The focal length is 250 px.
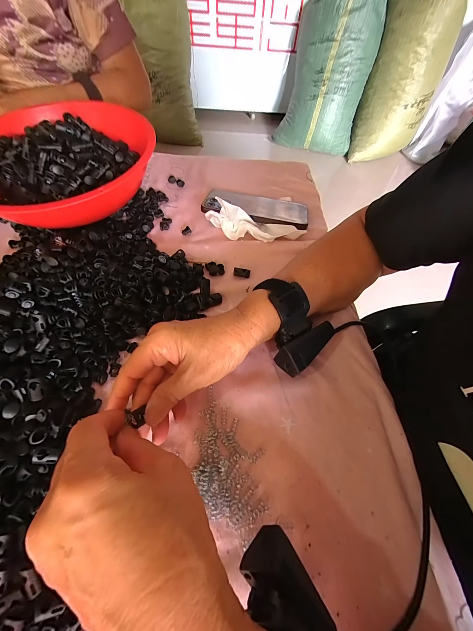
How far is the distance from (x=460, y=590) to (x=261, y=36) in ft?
6.64

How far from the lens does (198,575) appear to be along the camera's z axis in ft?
0.37

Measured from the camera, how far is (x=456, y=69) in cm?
118.4

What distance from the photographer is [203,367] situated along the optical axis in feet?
0.68

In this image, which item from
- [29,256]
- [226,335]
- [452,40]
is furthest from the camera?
[452,40]

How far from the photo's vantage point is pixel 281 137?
141.7 centimetres

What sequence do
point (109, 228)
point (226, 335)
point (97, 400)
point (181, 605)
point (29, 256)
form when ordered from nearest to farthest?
point (181, 605) < point (226, 335) < point (97, 400) < point (29, 256) < point (109, 228)

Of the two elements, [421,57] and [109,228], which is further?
[421,57]

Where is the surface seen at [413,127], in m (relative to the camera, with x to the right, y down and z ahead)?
(0.937, -0.991, 1.281)

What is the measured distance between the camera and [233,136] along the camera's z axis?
1662 millimetres

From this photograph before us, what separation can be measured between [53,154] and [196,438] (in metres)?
0.37

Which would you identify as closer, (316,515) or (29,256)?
(316,515)

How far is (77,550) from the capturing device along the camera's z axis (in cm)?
11.2

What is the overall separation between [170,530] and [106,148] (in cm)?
41.3

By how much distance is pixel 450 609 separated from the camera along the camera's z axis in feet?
0.67

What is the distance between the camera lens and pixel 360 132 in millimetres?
1325

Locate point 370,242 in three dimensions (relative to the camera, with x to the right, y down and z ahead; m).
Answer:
(0.158, -0.086, 0.289)

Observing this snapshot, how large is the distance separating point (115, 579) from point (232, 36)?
200.3 centimetres

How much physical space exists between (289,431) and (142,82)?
74.8 cm

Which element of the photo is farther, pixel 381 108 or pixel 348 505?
pixel 381 108

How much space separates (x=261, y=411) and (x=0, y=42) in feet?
2.46

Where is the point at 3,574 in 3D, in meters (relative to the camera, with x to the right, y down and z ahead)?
(-0.154, 0.171, 0.168)

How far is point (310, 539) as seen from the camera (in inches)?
8.23
